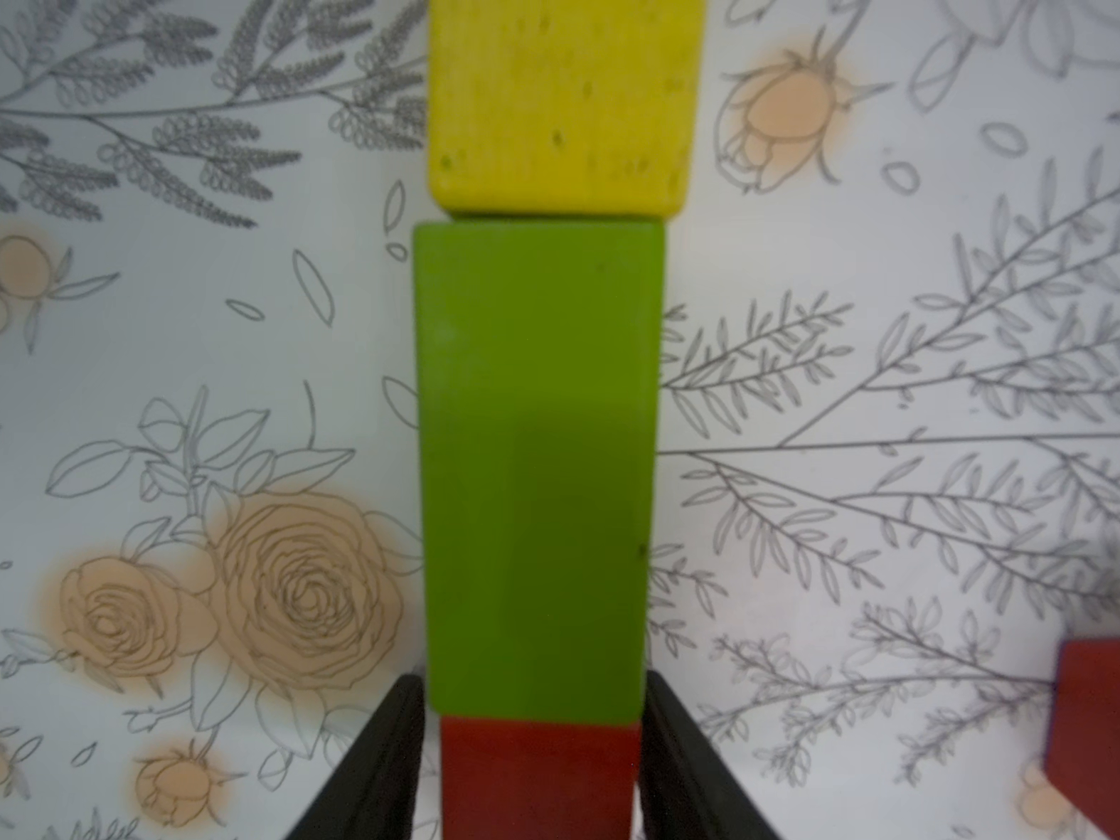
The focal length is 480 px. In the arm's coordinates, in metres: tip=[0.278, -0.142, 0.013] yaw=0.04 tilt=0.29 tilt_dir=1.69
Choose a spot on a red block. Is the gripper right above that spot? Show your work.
Red block: at (537, 784)
Where the gripper would land: (521, 694)
Error right in the image ≈ 0.003 m
Error up in the image ≈ 0.002 m
Image right, in the arm's axes = (cos(yaw), sin(yaw)) = (cos(0.04), sin(0.04)) = (0.999, 0.040)
Image up, in the arm's axes = (-sin(yaw), cos(yaw)) = (-0.040, 0.999)
Move = error right × image right + error up × image up = 0.003 × (0.999, 0.040) + 0.002 × (-0.040, 0.999) = (0.003, 0.002) m
New position = tip + move = (0.278, -0.142) + (0.003, 0.002) = (0.281, -0.140) m
Length of the move = √(0.003² + 0.002²) = 0.004 m
Lined up (within 0.02 m)? 0.004 < 0.02, so yes
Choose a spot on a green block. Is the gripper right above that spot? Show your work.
Green block: at (537, 472)
Where the gripper would land: (521, 694)
Error right in the image ≈ 0.003 m
Error up in the image ≈ 0.051 m
Image right, in the arm's axes = (cos(yaw), sin(yaw)) = (cos(0.04), sin(0.04)) = (0.999, 0.040)
Image up, in the arm's axes = (-sin(yaw), cos(yaw)) = (-0.040, 0.999)
Move = error right × image right + error up × image up = 0.003 × (0.999, 0.040) + 0.051 × (-0.040, 0.999) = (0.001, 0.051) m
New position = tip + move = (0.278, -0.142) + (0.001, 0.051) = (0.279, -0.091) m
Length of the move = √(0.001² + 0.051²) = 0.051 m
Lined up (within 0.02 m)? 0.051 ≥ 0.02, so no
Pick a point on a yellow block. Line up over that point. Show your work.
Yellow block: at (560, 102)
Where the gripper would land: (521, 694)
Error right in the image ≈ 0.006 m
Error up in the image ≈ 0.090 m
Image right, in the arm's axes = (cos(yaw), sin(yaw)) = (cos(0.04), sin(0.04)) = (0.999, 0.040)
Image up, in the arm's axes = (-sin(yaw), cos(yaw)) = (-0.040, 0.999)
Move = error right × image right + error up × image up = 0.006 × (0.999, 0.040) + 0.090 × (-0.040, 0.999) = (0.002, 0.090) m
New position = tip + move = (0.278, -0.142) + (0.002, 0.090) = (0.280, -0.052) m
Length of the move = √(0.002² + 0.090²) = 0.090 m
Lined up before moving (within 0.02 m)? 0.090 ≥ 0.02, so no
